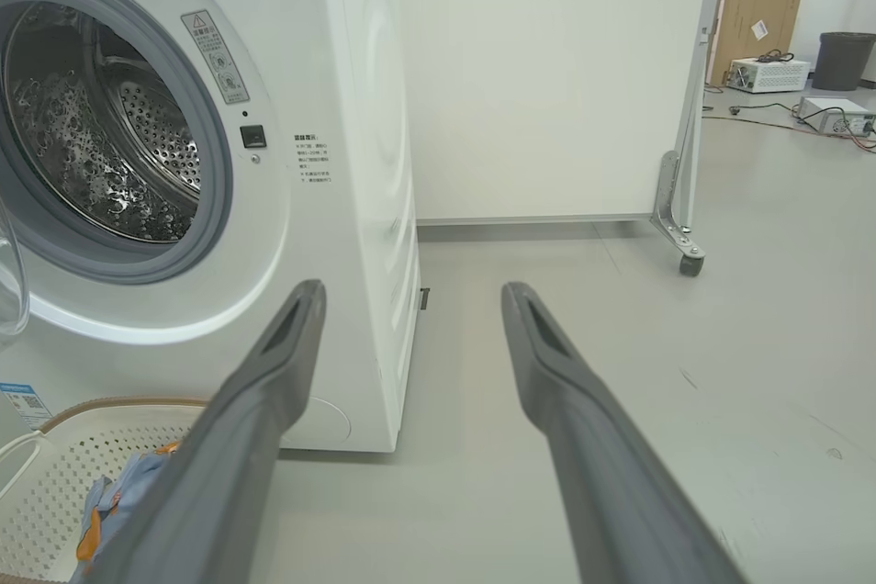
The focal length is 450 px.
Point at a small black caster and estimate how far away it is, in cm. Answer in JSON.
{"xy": [692, 263], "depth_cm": 93.4}
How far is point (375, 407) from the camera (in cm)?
55.8
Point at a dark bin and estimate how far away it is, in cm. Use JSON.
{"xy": [843, 54], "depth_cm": 227.7}
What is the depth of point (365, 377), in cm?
53.2
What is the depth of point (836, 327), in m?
0.761
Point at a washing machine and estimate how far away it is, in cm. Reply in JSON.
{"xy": [170, 80], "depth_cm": 39.0}
